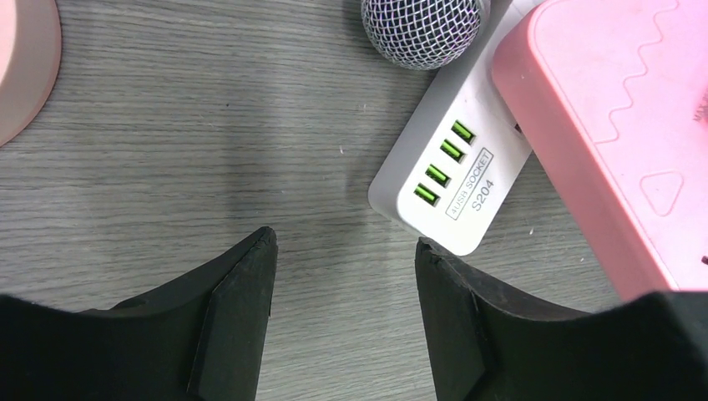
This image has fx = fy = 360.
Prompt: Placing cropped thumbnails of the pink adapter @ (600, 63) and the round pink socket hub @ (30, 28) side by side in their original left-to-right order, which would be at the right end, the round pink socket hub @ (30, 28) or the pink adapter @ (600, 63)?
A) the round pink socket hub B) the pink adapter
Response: B)

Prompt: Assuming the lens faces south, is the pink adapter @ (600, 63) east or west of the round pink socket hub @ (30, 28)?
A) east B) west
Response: B)

